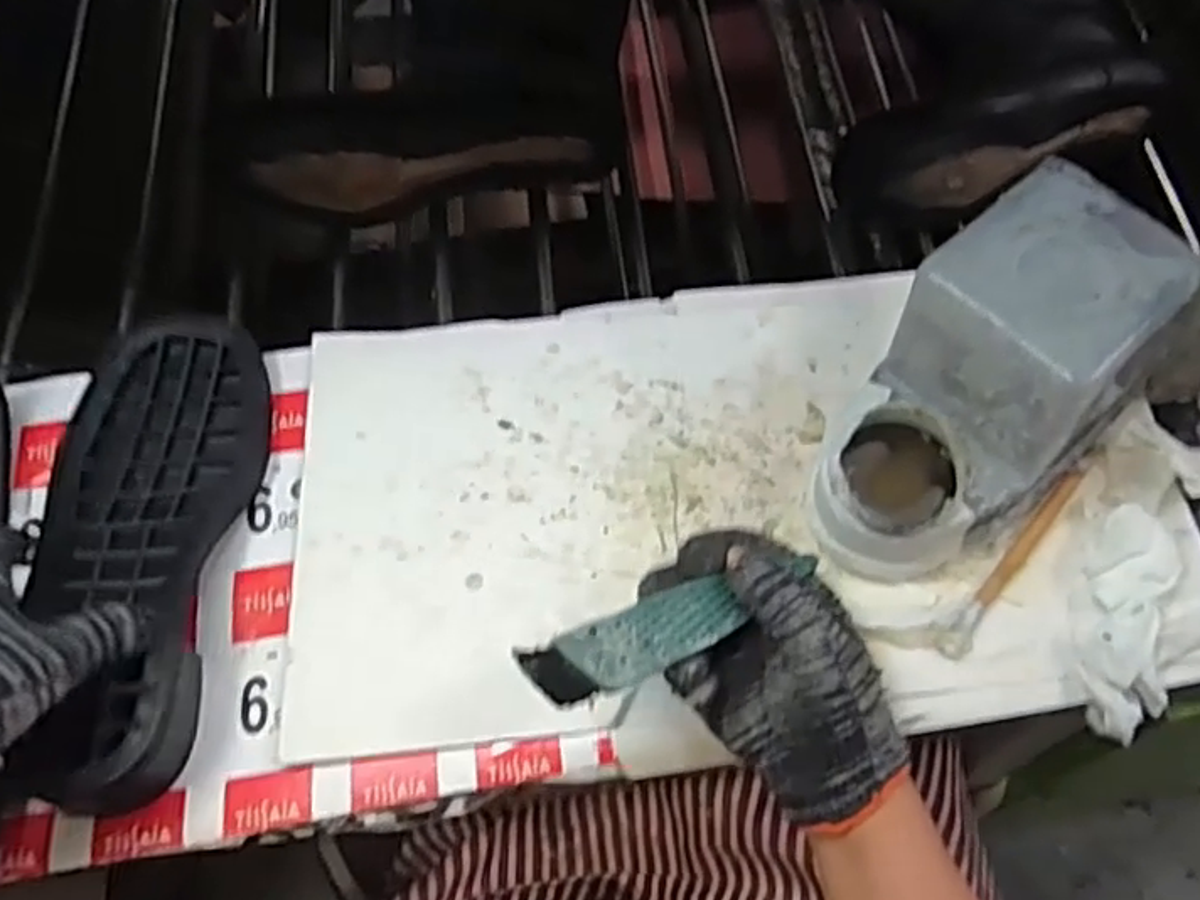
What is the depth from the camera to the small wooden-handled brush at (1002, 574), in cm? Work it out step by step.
Edge pixels: (1080, 468), (946, 655)
Physical size parallel to the image plane ≈ 11.9 cm
Apparent size = √((1080 - 946)² + (655 - 468)²) = 230 px
Focal length ≈ 960 px
Depth = focal length · physical size / apparent size = 960 · 11.9 / 230 = 49.7 cm
